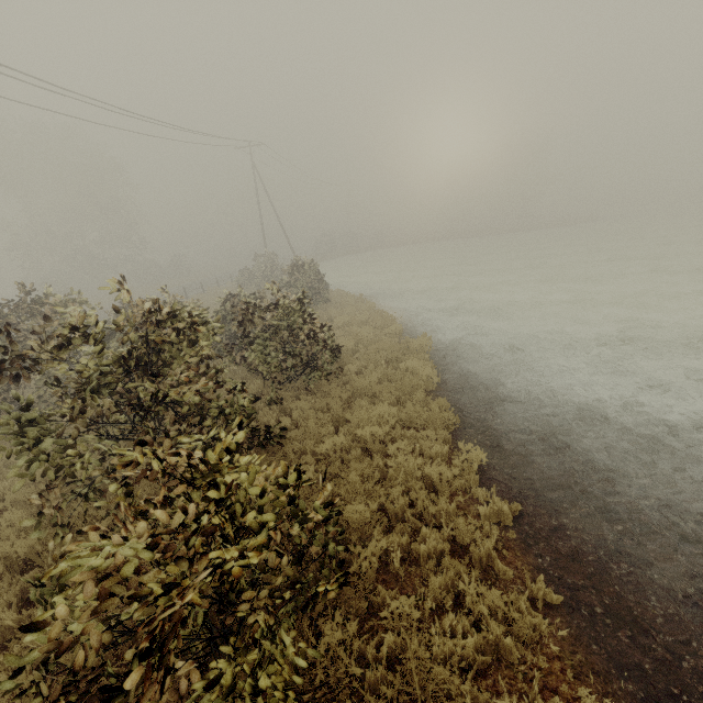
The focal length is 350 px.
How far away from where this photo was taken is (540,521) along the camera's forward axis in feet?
16.5

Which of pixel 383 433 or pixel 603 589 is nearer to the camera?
pixel 603 589

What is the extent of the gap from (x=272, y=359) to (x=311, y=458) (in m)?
2.57

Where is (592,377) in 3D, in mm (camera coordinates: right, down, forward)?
(6131, 656, 8938)

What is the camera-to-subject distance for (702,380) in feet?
26.9

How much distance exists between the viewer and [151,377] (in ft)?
14.8

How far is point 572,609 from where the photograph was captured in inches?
154

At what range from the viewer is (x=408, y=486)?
571 centimetres

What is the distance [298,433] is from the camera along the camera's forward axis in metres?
7.47

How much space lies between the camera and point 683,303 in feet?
45.9

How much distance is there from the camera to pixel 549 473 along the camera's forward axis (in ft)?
19.4

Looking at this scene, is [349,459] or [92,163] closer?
[349,459]

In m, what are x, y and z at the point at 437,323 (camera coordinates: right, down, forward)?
(3.65, -1.19, 14.88)

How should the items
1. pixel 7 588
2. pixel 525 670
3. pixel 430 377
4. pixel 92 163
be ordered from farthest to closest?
1. pixel 92 163
2. pixel 430 377
3. pixel 7 588
4. pixel 525 670

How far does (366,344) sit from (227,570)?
10142 millimetres

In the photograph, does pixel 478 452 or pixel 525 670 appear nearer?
pixel 525 670

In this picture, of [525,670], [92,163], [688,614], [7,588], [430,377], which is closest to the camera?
[525,670]

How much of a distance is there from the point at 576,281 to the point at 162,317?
21.6 metres

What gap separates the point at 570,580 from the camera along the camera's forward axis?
4.21 m

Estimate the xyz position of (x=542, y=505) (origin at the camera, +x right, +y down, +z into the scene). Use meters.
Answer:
(2.87, 2.32, 5.29)
